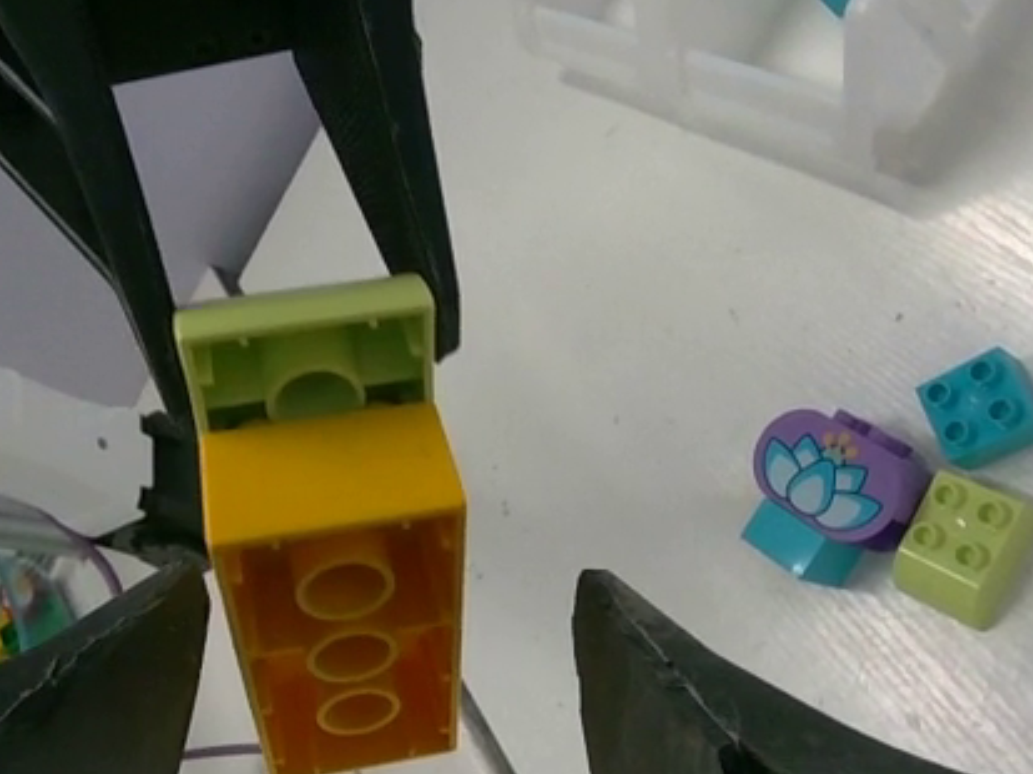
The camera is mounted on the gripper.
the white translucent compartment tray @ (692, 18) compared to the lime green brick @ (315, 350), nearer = lime green brick
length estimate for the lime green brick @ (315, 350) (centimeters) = 3.1
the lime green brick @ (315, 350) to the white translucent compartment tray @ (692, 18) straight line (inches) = 15.2
